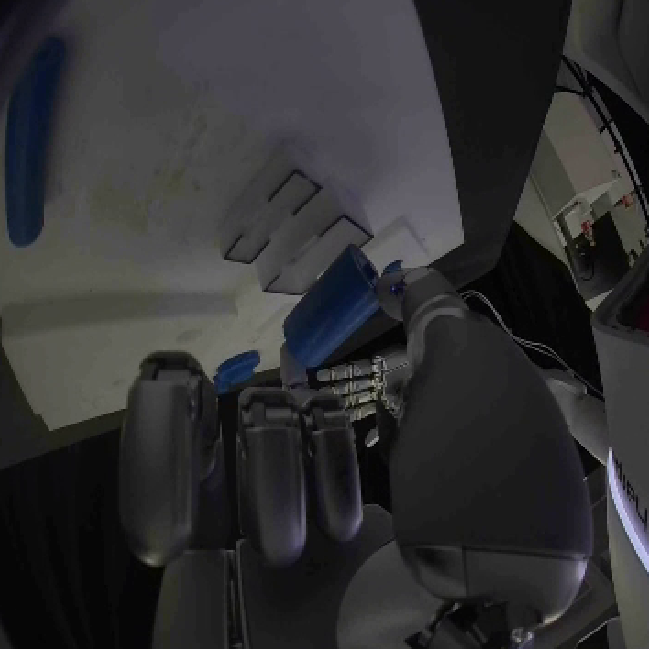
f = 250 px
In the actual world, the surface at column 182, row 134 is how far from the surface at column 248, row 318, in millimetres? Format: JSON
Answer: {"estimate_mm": 161}
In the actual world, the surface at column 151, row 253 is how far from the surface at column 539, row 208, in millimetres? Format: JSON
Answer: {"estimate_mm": 1541}
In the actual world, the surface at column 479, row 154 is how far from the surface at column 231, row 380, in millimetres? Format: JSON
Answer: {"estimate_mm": 329}
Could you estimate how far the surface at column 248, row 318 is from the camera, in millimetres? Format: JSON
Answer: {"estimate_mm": 224}
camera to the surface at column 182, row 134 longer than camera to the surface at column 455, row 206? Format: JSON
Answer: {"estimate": false}
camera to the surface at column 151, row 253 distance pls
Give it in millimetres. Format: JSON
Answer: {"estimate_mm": 107}
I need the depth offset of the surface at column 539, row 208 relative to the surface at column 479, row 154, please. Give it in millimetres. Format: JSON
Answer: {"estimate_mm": 798}
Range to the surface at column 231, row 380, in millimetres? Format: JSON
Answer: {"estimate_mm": 315}
